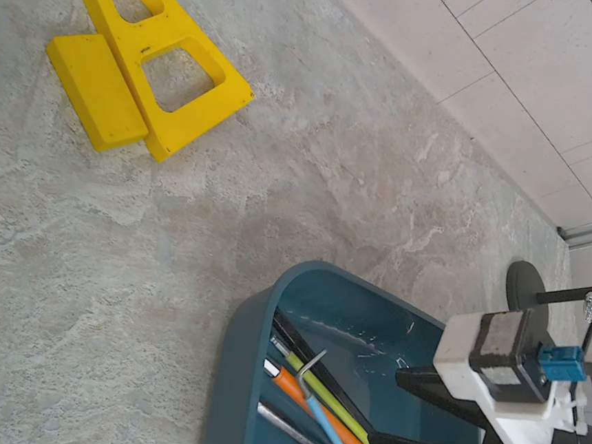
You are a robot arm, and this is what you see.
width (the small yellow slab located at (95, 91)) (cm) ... 3.1
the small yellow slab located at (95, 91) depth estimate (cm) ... 26.3
